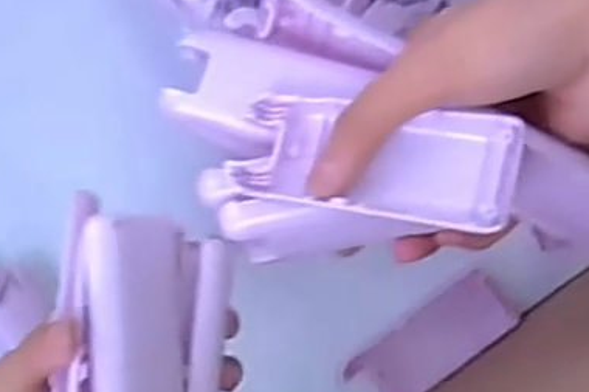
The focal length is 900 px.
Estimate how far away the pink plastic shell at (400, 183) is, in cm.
33.9
